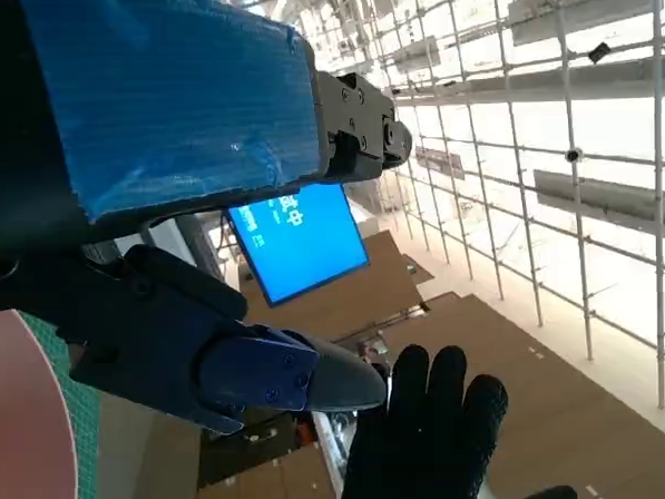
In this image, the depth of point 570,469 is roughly six feet.
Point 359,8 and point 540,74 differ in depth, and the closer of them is point 540,74.
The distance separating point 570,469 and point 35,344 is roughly eight feet.
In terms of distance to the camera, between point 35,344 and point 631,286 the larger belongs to point 631,286.
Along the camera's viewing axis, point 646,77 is seven feet out.
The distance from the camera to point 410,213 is sixteen feet.
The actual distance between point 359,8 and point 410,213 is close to seven feet.
